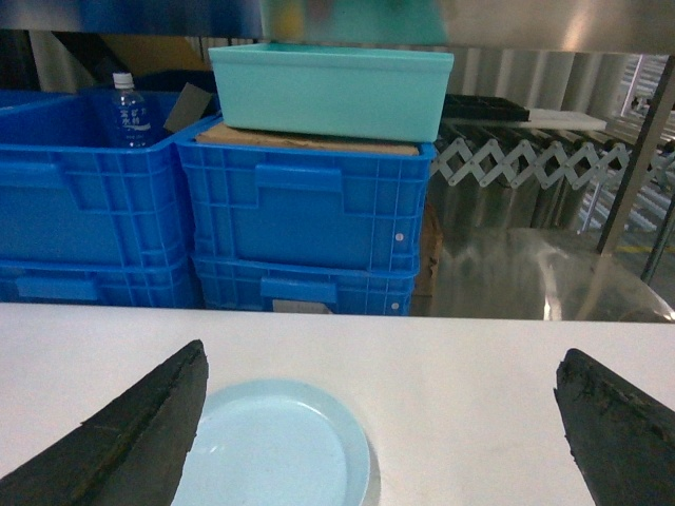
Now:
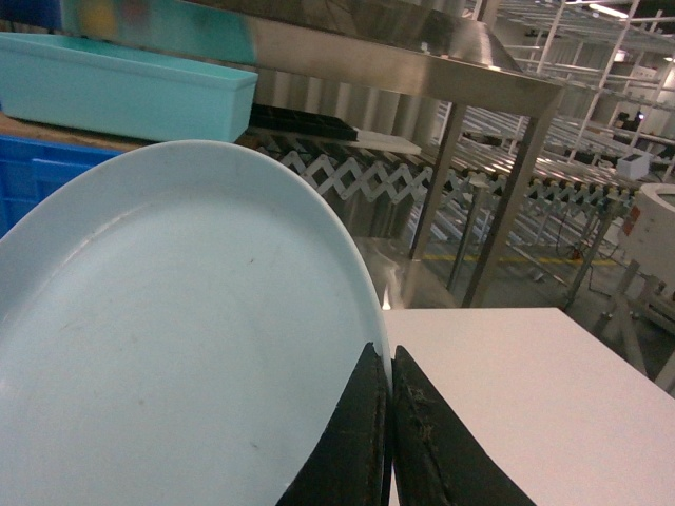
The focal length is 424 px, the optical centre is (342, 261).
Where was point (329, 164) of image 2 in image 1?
[499, 150]
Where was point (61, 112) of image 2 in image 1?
[273, 116]
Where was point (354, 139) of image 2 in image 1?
[526, 119]
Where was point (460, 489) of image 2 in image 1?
on the gripper
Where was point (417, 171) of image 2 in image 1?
[603, 150]
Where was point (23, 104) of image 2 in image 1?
[240, 113]
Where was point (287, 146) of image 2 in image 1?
[451, 132]
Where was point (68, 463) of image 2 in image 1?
out of view
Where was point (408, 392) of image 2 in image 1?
on the gripper
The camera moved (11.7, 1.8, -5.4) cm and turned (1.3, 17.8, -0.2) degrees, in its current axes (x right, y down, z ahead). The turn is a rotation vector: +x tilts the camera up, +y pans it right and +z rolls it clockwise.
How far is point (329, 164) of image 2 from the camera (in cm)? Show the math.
Match in image 1: (499, 150)
Lens distortion: small
With the camera's turn undone = (499, 150) rotated by (-1.3, -17.8, 0.2) degrees = (361, 167)
Parallax in x = 361 - 329 = 32 px
Pixels from centre = 361 - 342 = 19 px
Depth = (focal length × move right - pixels from centre × move ahead) / parallax = (424 × 11.7 - 19 × (-5.4)) / 32 = (4960.8 - (-102.6)) / 32 = 5063.4 / 32 = 158.2 cm
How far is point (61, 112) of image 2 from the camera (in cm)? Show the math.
Match in image 1: (273, 116)
Lens distortion: small
With the camera's turn undone = (273, 116) rotated by (-1.3, -17.8, 0.2) degrees = (127, 111)
Parallax in x = 127 - 61 = 66 px
Pixels from centre = 127 - 342 = -215 px
Depth = (focal length × move right - pixels from centre × move ahead) / parallax = (424 × 11.7 - (-215) × (-5.4)) / 66 = (4960.8 - 1161) / 66 = 3799.8 / 66 = 57.6 cm
